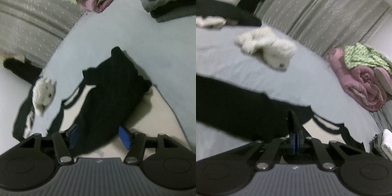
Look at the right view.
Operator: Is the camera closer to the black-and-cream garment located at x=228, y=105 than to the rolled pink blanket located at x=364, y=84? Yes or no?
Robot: Yes.
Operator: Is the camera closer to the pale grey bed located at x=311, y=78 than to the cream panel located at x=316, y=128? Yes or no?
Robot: No.
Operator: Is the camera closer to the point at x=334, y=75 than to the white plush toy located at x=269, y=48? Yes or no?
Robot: No.
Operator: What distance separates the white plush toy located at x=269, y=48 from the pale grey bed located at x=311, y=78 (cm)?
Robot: 26.3 cm.
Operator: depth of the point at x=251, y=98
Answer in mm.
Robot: 230 mm.
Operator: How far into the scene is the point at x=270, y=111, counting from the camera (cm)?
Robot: 23.6 cm.
